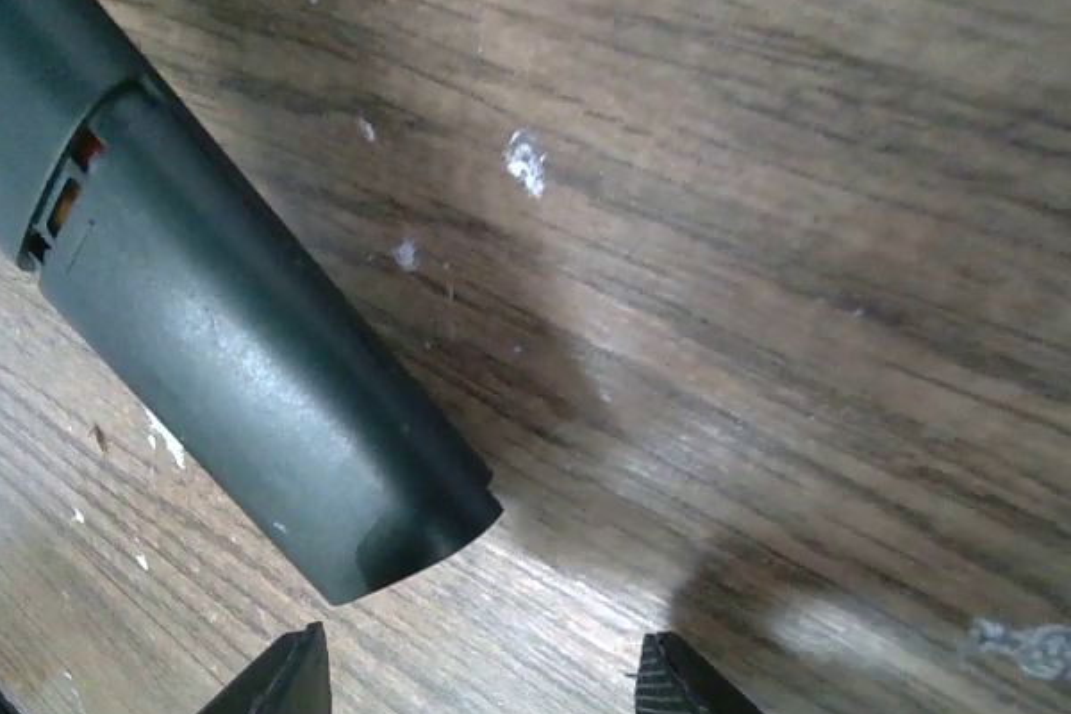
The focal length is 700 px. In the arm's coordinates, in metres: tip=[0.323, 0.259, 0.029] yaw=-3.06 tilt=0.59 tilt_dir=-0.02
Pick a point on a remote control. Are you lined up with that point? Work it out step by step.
Remote control: at (234, 336)
Spot straight below the gripper: (563, 616)
Error right in the image ≈ -0.030 m
Error up in the image ≈ 0.046 m
Image right, in the arm's axes = (cos(yaw), sin(yaw)) = (cos(-3.06), sin(-3.06)) = (-0.997, -0.082)
Image up, in the arm's axes = (-sin(yaw), cos(yaw)) = (0.082, -0.997)
Move = error right · image right + error up · image up = -0.030 · (-0.997, -0.082) + 0.046 · (0.082, -0.997) = (0.034, -0.043) m
Target = tip + move = (0.323, 0.259) + (0.034, -0.043) = (0.357, 0.216) m
Length of the move = √(0.034² + (-0.043)²) = 0.055 m
Lined up (within 0.02 m)? 0.055 ≥ 0.02, so no
